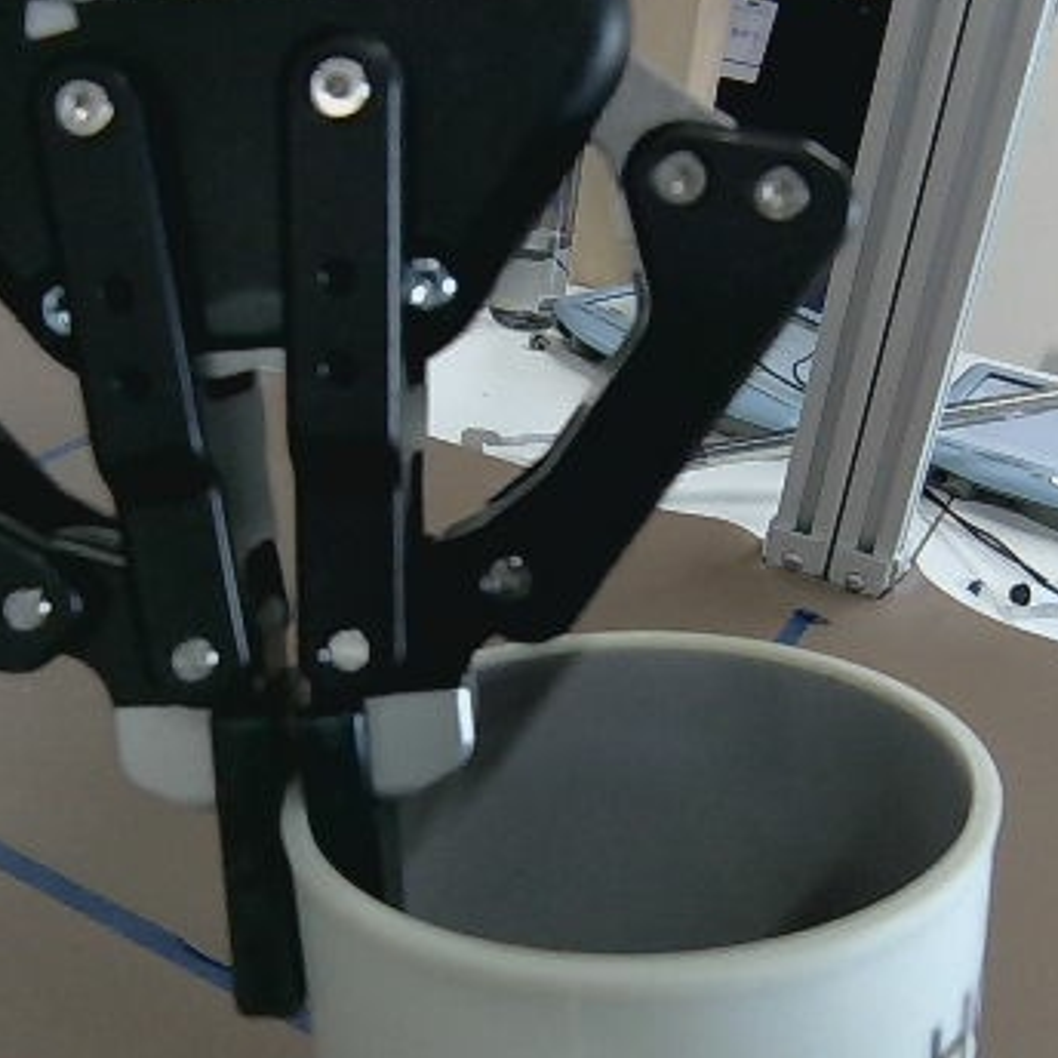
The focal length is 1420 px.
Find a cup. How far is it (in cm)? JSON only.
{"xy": [650, 1038], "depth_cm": 13.2}
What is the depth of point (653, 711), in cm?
19.7
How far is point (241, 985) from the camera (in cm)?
17.1
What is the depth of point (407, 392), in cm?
15.2
